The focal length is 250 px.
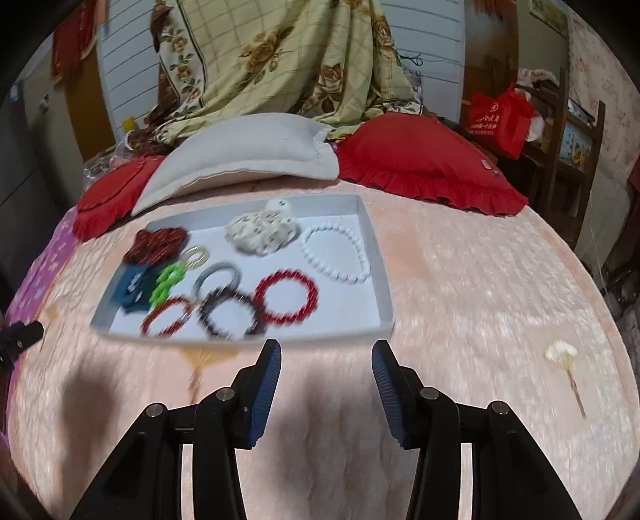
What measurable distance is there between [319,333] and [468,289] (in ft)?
0.560

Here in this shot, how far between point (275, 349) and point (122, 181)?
0.585 m

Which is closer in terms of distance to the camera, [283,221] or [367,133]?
[283,221]

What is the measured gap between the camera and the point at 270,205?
28.3 centimetres

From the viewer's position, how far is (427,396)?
0.224ft

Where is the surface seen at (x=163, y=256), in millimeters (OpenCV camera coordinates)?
(-209, -36, 275)

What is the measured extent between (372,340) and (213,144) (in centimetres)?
42.6

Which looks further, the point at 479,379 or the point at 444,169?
the point at 444,169

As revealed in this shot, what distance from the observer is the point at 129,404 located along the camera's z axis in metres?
0.167

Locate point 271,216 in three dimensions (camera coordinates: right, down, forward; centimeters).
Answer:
(-5.9, -7.9, 27.4)

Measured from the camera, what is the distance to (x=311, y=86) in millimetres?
685

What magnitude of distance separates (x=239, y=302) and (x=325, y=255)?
110mm

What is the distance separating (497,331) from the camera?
0.664ft

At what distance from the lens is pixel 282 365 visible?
0.200 meters

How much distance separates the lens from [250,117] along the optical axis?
1.378 ft

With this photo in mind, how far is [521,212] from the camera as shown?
0.351 meters

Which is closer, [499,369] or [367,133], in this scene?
[499,369]

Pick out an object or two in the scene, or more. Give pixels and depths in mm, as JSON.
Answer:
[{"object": "tray", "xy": [381, 276], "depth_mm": 229}]
